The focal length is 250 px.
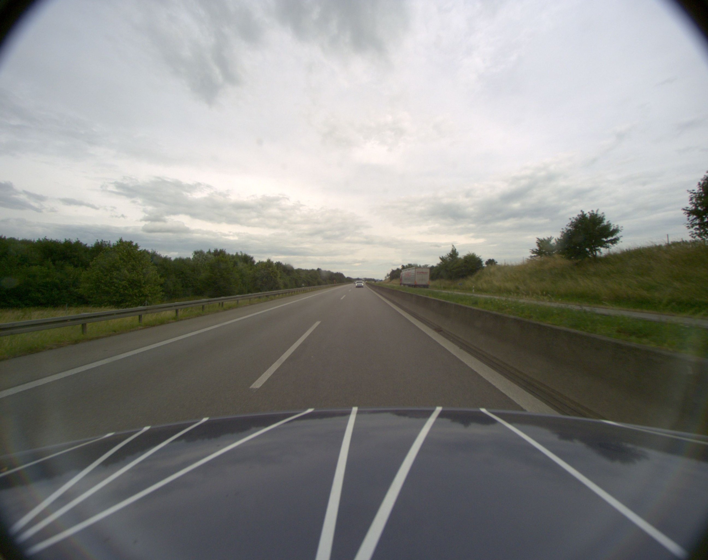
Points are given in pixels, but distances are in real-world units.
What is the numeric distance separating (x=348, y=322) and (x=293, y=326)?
83.2 inches

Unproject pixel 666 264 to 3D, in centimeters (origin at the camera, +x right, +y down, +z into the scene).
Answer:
(2336, -138, 1865)

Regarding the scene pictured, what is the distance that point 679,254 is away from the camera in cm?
1910

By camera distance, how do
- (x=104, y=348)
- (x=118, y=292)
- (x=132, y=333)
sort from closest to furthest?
(x=104, y=348)
(x=132, y=333)
(x=118, y=292)

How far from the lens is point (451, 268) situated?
190 feet

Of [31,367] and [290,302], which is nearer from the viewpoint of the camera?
[31,367]

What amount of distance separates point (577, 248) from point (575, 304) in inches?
490

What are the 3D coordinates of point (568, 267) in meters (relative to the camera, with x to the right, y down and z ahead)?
(24.42, -1.73, 28.56)

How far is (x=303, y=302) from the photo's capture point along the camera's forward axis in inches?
789

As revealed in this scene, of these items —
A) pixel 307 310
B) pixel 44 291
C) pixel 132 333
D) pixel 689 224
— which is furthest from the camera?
pixel 44 291

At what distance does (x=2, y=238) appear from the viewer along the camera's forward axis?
37612 millimetres

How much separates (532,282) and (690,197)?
1423 centimetres

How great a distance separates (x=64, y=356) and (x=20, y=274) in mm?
42969

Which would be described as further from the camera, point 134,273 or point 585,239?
point 585,239

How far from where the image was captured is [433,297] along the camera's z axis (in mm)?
11445

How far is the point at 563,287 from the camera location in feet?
78.9

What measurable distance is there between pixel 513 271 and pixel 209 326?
41493 millimetres

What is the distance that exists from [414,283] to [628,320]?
33541 millimetres

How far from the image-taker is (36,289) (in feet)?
103

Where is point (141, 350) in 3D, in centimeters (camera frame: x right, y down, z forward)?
(-556, 177, 648)

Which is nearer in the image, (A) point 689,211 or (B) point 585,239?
(A) point 689,211

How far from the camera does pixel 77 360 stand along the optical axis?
5.83m

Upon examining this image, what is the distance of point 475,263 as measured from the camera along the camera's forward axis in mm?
50992
